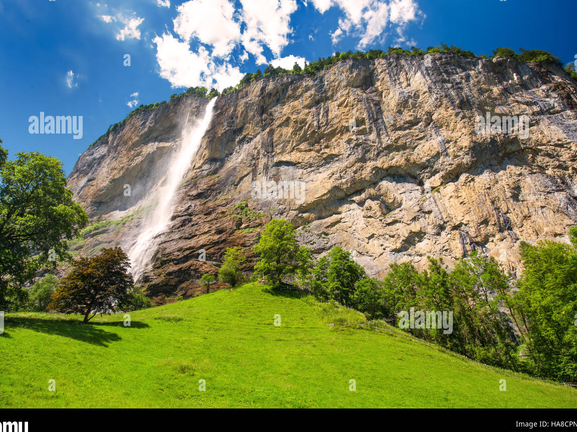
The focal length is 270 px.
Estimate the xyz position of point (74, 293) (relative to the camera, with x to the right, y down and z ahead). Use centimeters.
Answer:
(-1883, 684, 2303)

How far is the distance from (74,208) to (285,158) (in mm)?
53374

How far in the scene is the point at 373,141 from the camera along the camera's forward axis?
62.6 meters

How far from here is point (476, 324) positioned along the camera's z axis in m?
32.1

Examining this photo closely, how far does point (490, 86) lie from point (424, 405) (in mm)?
70036

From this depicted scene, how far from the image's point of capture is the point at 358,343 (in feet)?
81.6

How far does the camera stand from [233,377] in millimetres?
14367

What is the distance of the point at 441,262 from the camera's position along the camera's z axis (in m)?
42.2

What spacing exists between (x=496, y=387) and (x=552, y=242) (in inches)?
855

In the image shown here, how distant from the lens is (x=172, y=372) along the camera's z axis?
1388 centimetres

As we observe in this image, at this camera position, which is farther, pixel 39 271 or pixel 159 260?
pixel 39 271

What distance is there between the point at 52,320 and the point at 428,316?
1483 inches

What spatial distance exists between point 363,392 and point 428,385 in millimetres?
5113

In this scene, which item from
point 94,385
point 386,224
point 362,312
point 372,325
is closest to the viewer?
point 94,385

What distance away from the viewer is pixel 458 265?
3723 cm

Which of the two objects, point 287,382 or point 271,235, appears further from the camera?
point 271,235

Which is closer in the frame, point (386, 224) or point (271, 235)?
point (271, 235)

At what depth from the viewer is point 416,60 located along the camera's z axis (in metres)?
66.5

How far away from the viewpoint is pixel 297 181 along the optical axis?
66955mm

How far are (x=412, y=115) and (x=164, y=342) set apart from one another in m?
63.7

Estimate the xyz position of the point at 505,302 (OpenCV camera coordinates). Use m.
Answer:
(28.21, 11.36, 36.65)

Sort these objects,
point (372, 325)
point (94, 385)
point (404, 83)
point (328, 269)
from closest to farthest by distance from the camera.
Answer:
point (94, 385) < point (372, 325) < point (328, 269) < point (404, 83)
